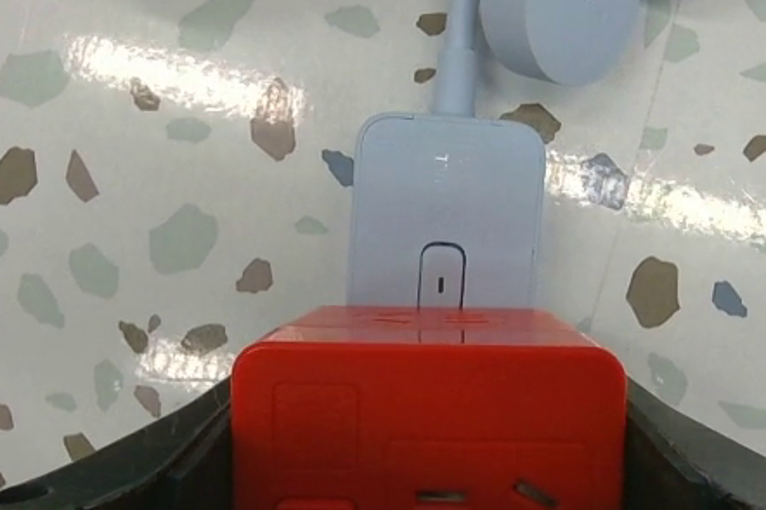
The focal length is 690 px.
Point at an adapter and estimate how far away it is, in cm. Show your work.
Location: (428, 455)
Opposite edges: (234, 500), (619, 500)
Size in pixels = 619 - 234 = 385 px
Physical size ≈ 5.8 cm
Depth = focal length · physical size / size in pixels = 690 · 5.8 / 385 = 10.4 cm
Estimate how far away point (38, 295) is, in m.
0.19
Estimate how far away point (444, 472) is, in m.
0.10
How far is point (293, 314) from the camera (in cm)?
18.6
